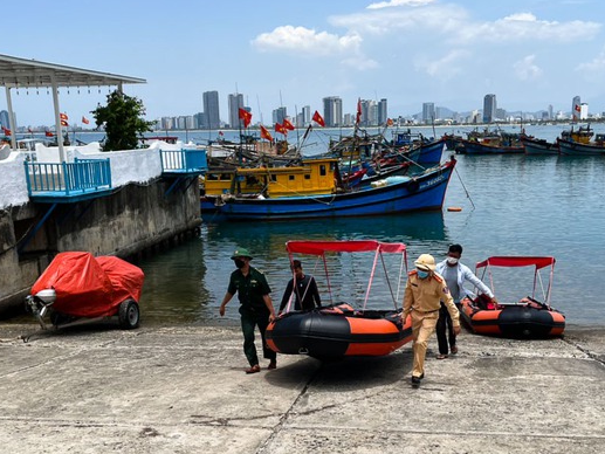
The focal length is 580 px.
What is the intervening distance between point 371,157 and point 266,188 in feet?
86.8

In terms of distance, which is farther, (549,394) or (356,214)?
(356,214)

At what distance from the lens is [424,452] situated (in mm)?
5357

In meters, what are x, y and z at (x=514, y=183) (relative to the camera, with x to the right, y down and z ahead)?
(19.33, -4.01, 52.06)

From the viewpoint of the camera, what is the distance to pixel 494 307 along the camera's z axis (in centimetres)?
1122

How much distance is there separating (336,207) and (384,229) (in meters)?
3.50

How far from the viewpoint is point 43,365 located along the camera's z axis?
8.95 meters

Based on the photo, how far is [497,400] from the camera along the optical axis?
263 inches

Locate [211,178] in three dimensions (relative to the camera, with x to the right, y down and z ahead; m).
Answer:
(-5.52, -2.95, 36.01)

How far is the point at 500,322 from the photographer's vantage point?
10494 mm

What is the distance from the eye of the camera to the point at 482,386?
23.8ft

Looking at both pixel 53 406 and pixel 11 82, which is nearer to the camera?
pixel 53 406

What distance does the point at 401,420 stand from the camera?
6.15 meters

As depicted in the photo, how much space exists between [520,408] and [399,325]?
1920mm

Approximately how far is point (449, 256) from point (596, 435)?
13.8 feet

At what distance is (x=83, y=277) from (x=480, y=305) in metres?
7.82

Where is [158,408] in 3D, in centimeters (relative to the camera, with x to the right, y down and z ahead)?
(-163, 207, 671)

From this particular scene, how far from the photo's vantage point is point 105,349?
10.1 metres

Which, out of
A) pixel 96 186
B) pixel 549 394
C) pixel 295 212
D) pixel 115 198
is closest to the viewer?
pixel 549 394

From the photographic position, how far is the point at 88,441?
229 inches

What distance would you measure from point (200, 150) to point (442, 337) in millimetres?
19730

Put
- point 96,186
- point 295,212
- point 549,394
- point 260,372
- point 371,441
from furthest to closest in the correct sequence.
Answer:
point 295,212
point 96,186
point 260,372
point 549,394
point 371,441
